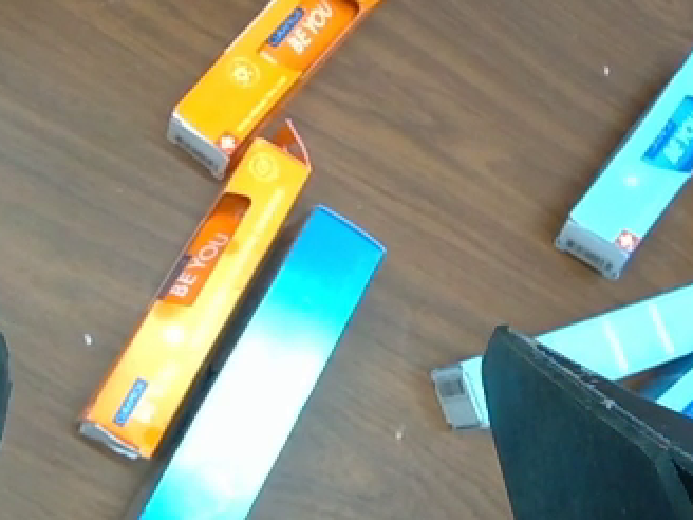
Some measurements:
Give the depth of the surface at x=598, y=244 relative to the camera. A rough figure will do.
around 46 cm
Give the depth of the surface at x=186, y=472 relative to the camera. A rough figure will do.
around 34 cm
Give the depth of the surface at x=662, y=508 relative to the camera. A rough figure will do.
around 9 cm
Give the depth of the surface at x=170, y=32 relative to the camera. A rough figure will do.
around 45 cm
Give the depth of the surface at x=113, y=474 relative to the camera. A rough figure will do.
around 38 cm
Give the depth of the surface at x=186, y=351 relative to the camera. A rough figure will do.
around 37 cm
